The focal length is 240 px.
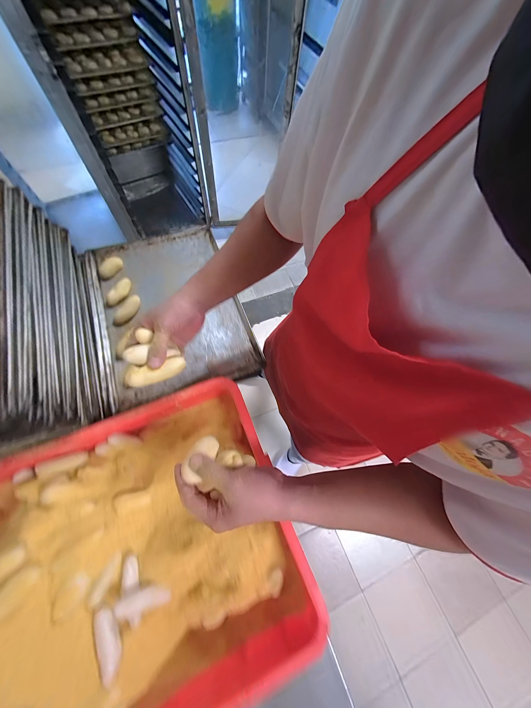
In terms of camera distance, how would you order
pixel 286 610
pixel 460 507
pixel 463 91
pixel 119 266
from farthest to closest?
pixel 119 266 > pixel 286 610 > pixel 460 507 > pixel 463 91

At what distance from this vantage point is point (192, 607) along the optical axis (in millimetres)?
383

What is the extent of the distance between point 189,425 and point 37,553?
267mm

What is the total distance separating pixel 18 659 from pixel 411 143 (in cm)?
68.8

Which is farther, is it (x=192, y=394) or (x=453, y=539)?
(x=192, y=394)

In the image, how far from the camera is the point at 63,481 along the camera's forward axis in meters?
0.413

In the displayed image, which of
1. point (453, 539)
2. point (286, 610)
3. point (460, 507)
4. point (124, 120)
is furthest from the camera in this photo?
point (124, 120)

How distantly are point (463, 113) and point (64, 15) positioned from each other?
2.071 m

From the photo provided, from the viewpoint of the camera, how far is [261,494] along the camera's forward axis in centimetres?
28.1

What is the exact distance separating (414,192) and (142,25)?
2.038 metres

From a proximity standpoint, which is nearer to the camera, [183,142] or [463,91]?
[463,91]

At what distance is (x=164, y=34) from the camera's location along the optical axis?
41.19 inches

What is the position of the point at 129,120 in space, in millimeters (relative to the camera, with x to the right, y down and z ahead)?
(-849, -1456, 1482)

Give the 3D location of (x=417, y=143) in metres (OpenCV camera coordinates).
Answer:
(0.095, -0.131, 0.148)

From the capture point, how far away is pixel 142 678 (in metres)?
0.342

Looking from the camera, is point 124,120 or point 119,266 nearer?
point 119,266

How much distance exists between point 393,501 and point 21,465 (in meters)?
0.574

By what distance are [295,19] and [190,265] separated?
1.355m

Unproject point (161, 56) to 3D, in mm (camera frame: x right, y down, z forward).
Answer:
(-524, -1490, 1193)

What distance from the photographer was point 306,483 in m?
0.313

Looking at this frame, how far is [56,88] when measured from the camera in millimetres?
963

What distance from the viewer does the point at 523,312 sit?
0.433ft

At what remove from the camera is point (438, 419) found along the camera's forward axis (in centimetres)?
18.6
